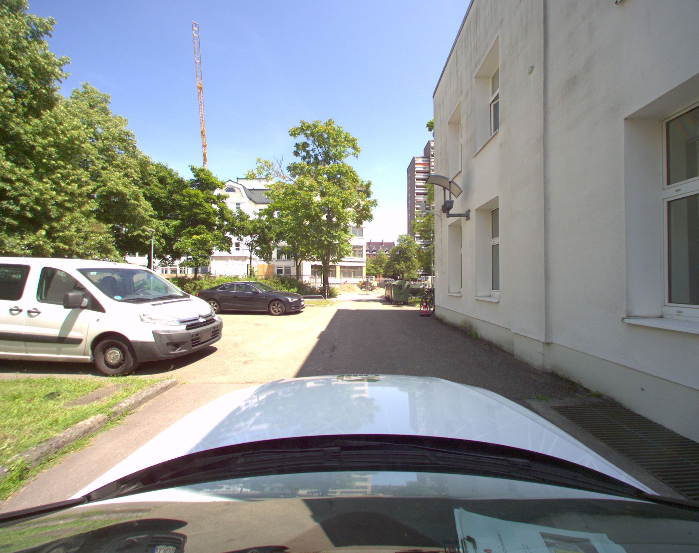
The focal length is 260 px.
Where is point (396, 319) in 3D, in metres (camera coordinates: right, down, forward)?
(1.55, 1.61, 9.70)

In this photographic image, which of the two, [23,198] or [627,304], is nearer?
[627,304]

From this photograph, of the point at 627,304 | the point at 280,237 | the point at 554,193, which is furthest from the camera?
the point at 280,237

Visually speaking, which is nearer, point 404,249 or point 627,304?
point 627,304

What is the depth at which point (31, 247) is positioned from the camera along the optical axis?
957 cm

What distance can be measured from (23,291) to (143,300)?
1.98 meters

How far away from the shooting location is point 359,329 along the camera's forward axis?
793cm

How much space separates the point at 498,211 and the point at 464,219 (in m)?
1.82

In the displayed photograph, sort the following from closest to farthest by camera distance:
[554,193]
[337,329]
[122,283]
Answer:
[554,193] < [122,283] < [337,329]

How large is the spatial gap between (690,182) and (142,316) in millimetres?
7280

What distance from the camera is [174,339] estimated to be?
4.36m

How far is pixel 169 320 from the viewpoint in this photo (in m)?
4.52

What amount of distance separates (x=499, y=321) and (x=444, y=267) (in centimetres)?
375

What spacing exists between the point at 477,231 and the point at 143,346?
24.3 feet

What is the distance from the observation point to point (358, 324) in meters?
8.56

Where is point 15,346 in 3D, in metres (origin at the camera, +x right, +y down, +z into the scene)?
(-5.51, 1.15, 4.25)

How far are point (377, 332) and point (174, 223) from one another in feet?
63.9

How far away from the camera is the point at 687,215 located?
118 inches

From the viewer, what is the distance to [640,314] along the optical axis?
120 inches

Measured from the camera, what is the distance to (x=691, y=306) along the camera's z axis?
106 inches

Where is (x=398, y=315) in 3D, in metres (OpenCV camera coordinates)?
(1.79, 1.63, 10.67)

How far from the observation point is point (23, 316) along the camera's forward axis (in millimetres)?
4245

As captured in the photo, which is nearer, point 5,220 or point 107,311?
point 107,311
